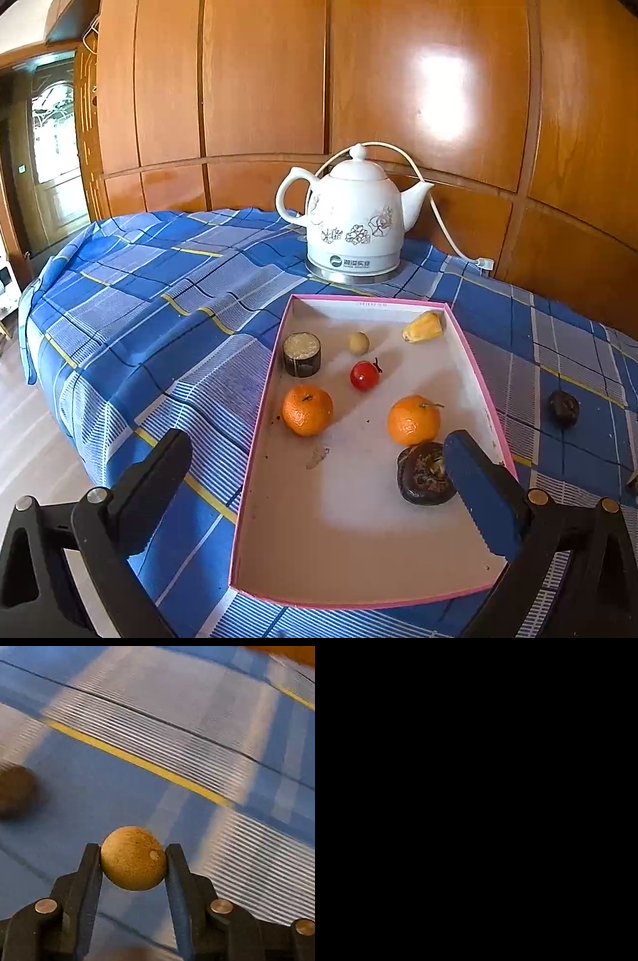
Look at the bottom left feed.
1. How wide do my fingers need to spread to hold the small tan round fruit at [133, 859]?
I'd put it at 2.6 centimeters.
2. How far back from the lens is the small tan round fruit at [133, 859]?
The small tan round fruit at [133, 859] sits about 10.4 centimeters away.
